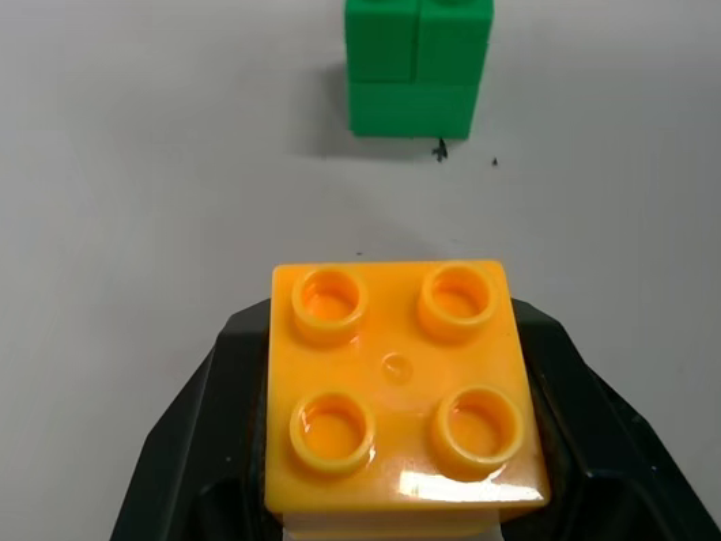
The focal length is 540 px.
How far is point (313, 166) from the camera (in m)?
0.14
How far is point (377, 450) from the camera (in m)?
0.07
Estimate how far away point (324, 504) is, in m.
0.06
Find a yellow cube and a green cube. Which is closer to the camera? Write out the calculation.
Yellow cube: pixel (403, 432), depth ≈ 6.7 cm
Green cube: pixel (382, 3), depth ≈ 11.2 cm
Compare the depths: 6.7 < 11.2
Answer: yellow cube
